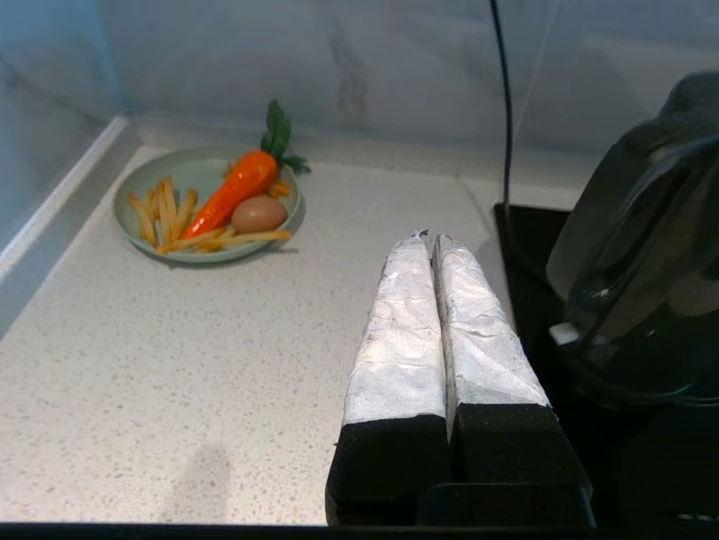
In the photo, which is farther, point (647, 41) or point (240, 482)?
point (647, 41)

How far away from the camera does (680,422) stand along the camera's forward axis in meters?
0.41

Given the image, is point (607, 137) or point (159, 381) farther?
point (607, 137)

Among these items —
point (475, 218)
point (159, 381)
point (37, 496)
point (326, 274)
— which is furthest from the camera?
point (475, 218)

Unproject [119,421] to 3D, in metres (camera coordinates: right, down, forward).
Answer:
(-0.187, 0.119, 0.386)

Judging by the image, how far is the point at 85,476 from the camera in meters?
0.35

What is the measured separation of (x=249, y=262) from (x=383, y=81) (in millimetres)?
272

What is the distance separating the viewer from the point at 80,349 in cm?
43.2

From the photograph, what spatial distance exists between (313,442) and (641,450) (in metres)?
0.28

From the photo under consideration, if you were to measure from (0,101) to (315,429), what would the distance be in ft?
1.27

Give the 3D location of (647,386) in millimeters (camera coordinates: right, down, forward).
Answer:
(249, 101, 402)

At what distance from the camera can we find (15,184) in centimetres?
46.0

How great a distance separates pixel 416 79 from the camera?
1.914 feet

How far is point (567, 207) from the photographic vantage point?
0.62 metres

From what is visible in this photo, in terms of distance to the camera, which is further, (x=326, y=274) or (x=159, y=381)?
(x=326, y=274)

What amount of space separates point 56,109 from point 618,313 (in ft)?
1.85

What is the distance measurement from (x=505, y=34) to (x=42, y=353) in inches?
22.12

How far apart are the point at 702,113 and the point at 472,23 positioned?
31.4 centimetres

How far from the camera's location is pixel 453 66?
56.8cm

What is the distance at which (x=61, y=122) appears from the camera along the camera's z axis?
0.52 m

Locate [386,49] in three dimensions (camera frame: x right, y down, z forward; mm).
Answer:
(32, -254, 560)

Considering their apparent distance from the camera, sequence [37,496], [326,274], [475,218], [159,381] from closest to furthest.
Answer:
[37,496] < [159,381] < [326,274] < [475,218]

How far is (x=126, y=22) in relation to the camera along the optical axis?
0.56 meters
